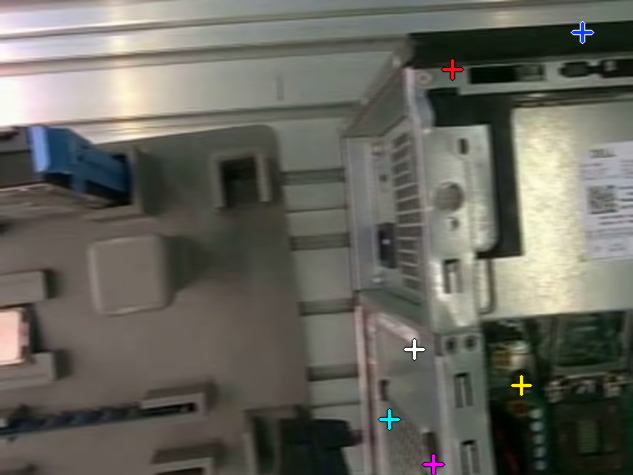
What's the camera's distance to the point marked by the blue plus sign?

approximately 21.5 centimetres

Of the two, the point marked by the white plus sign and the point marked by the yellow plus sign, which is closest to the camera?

the point marked by the white plus sign

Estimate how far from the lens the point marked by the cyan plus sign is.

approximately 29.9 centimetres

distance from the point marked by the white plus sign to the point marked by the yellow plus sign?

approximately 16.4 centimetres

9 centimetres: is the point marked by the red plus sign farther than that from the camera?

yes

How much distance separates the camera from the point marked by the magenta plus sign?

approximately 22.7 centimetres

